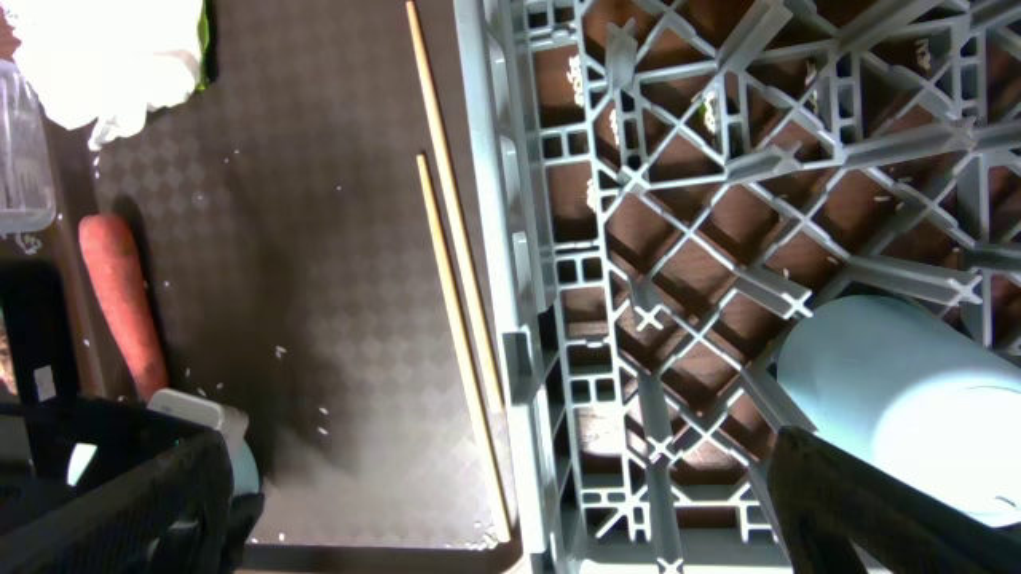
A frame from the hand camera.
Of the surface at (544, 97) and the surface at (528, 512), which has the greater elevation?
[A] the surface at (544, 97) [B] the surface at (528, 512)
B

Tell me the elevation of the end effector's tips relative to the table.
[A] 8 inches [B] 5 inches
A

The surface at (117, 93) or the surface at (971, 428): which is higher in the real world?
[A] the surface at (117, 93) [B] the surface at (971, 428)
B

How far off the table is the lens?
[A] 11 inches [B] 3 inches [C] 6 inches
A

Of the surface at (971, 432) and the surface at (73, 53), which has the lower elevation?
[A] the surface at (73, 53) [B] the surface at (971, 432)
A

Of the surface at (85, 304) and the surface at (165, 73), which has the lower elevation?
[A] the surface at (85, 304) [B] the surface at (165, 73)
A

